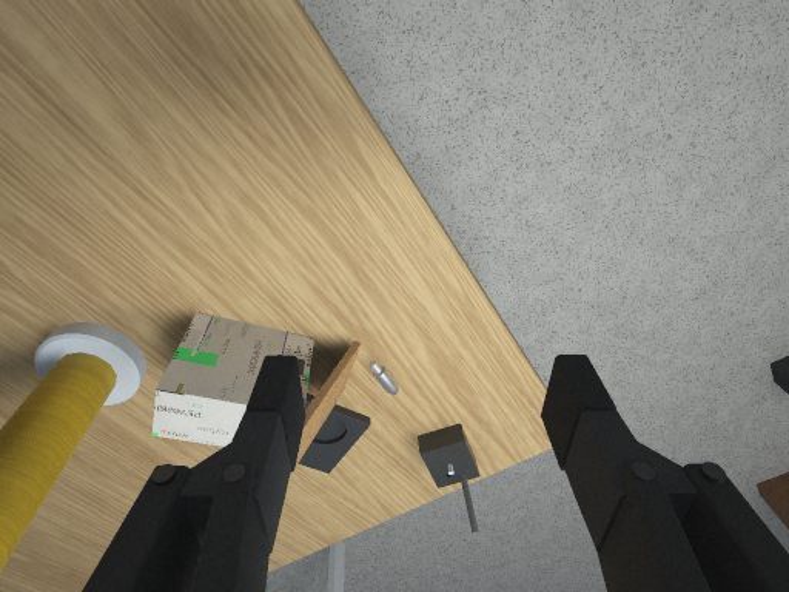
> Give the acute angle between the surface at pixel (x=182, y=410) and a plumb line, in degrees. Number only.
90
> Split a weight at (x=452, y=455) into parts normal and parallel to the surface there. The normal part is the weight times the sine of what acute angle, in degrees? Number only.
90
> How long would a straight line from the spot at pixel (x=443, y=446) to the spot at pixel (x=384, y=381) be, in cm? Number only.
11.3
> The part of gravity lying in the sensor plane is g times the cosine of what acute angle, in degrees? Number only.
57
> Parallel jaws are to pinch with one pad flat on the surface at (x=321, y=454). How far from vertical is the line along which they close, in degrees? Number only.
0
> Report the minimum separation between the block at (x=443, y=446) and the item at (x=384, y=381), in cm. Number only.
8.4
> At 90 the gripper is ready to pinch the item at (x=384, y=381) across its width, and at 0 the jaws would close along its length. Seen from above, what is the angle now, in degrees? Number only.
61
